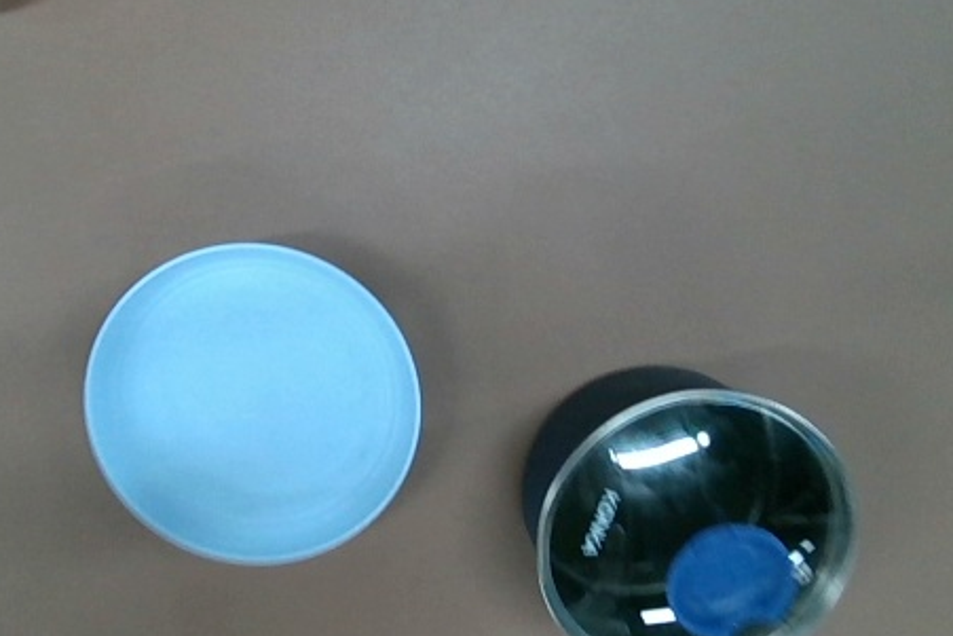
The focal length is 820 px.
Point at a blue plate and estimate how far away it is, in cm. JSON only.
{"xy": [256, 402], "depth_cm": 50.3}
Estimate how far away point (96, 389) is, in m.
0.488
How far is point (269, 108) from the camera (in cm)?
46.8
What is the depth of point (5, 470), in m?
0.518
